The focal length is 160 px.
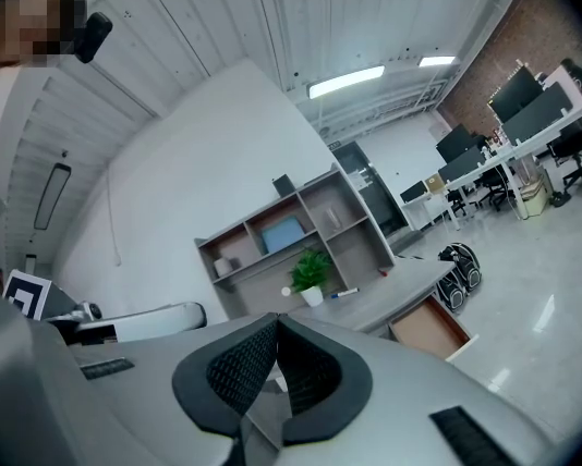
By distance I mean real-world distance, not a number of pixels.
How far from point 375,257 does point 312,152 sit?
0.720m

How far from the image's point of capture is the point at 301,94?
184.1cm

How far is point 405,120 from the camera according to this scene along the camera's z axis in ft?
11.171

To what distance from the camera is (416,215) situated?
311.6 centimetres

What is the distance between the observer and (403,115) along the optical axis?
3410 mm

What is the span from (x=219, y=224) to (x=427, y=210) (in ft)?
13.105

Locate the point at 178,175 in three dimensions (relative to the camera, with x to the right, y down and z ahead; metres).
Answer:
(-0.852, -0.437, 1.046)

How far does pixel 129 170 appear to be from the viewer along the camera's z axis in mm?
1130

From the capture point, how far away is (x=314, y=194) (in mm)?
925

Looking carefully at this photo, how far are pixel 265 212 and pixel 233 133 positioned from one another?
69.0 cm

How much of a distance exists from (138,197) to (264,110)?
1.279m

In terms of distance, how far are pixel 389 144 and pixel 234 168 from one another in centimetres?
407.1

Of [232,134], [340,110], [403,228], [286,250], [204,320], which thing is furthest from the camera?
[403,228]

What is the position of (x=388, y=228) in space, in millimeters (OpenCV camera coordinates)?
(2130, -101, 3341)

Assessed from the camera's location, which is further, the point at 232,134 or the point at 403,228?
the point at 403,228

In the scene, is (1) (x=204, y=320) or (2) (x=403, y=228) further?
(2) (x=403, y=228)

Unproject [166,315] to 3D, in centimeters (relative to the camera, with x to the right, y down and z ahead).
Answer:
(-9.4, 6.4, 9.8)

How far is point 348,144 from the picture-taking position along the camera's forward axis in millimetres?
3555

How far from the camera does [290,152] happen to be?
0.971 m

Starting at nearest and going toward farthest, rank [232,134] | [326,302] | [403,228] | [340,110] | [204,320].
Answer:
[204,320]
[326,302]
[232,134]
[340,110]
[403,228]

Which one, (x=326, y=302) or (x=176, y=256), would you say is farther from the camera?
(x=176, y=256)

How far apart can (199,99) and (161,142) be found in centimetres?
52.3

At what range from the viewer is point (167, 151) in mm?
1083
